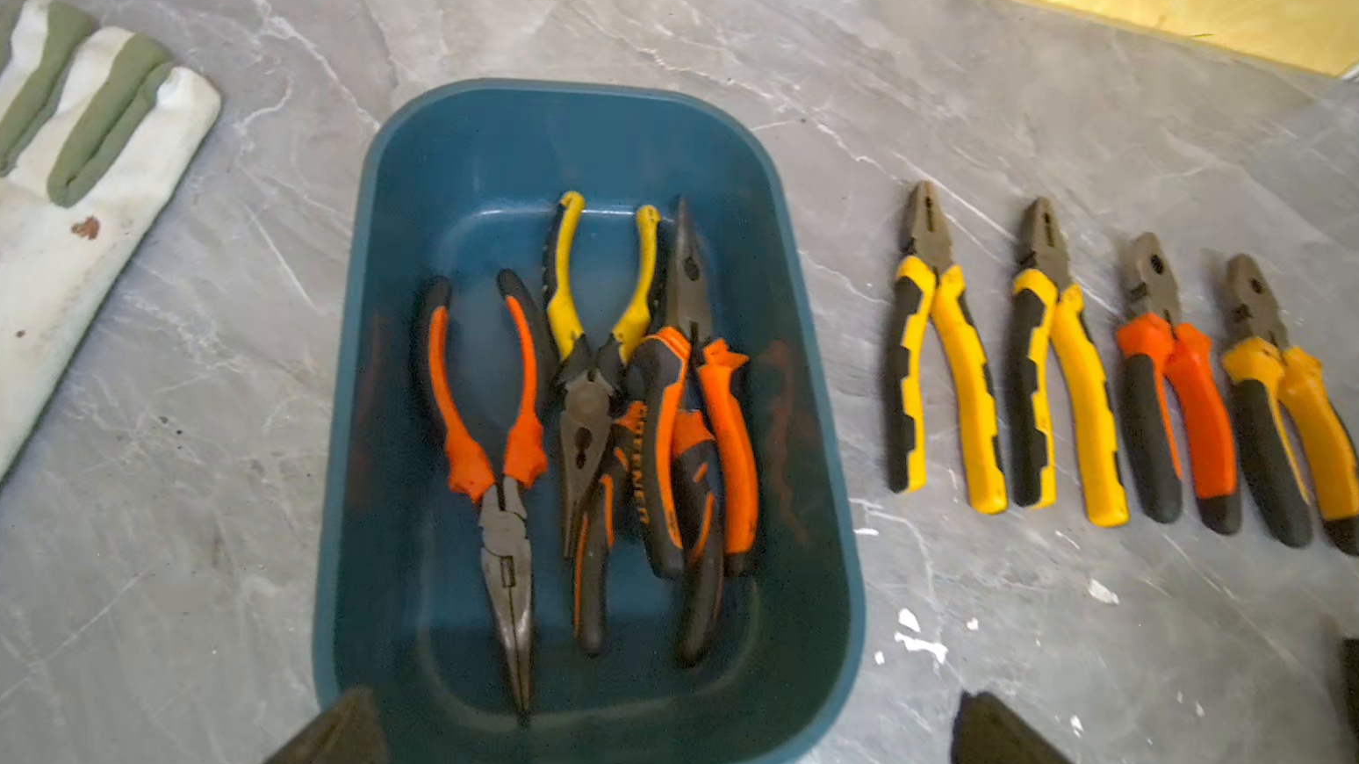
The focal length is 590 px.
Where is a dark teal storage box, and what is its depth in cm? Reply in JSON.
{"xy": [639, 728], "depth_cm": 22.0}
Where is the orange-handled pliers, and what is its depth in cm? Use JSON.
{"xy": [492, 490], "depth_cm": 22.8}
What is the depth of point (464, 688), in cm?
21.4
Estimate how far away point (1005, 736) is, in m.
0.079
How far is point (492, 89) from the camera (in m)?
0.240
